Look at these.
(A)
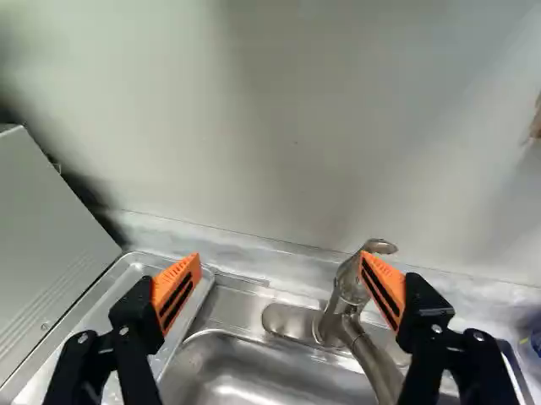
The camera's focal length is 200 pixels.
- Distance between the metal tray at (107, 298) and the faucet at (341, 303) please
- Around 462 mm.
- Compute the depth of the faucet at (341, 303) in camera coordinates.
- Maybe 263 mm.
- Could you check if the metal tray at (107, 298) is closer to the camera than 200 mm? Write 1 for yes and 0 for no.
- 0
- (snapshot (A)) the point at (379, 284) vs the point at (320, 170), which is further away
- I think the point at (320, 170).
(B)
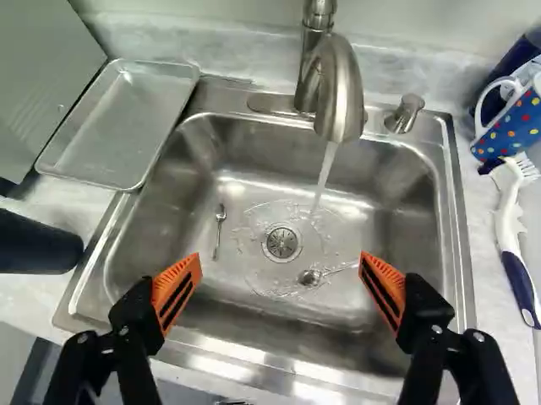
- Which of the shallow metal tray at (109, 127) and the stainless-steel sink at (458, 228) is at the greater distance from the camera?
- The shallow metal tray, by depth.
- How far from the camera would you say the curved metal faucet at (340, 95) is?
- Approximately 189 mm.
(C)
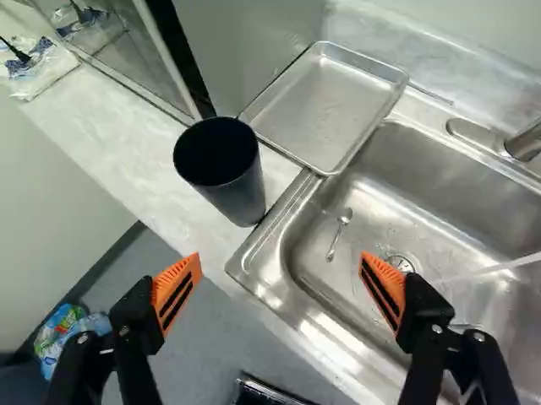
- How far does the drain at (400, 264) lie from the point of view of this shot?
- Roughly 524 mm from the viewpoint.
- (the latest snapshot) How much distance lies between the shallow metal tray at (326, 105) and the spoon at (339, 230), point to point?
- Best guess: 313 mm.
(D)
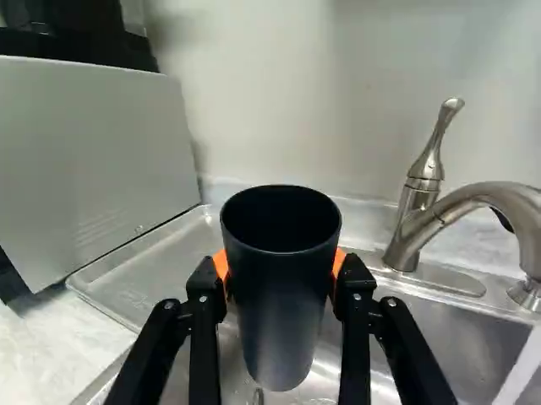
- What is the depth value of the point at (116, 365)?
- That's 219 mm.
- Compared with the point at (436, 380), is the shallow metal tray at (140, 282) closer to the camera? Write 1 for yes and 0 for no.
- 0
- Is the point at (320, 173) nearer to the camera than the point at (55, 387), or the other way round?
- The nearer one is the point at (55, 387).
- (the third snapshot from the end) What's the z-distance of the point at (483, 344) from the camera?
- The camera is 93 mm from the point at (483, 344).
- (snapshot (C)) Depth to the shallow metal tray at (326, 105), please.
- 435 mm, roughly.
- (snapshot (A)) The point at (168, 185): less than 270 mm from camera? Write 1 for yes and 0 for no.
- 0
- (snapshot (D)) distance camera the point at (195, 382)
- 83 mm from the camera.
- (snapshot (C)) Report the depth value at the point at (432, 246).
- Its depth is about 523 mm.
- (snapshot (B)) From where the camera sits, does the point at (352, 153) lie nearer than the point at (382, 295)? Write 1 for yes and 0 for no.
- 0
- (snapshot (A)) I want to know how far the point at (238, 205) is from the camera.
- About 360 mm from the camera.
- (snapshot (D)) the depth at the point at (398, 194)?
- The depth is 413 mm.
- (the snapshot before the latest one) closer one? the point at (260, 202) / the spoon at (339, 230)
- The point at (260, 202) is closest.
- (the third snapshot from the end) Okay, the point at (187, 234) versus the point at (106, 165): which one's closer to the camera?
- The point at (106, 165) is nearer.
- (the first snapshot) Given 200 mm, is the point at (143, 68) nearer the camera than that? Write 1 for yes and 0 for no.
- 0
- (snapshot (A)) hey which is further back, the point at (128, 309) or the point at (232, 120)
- The farther one is the point at (232, 120).
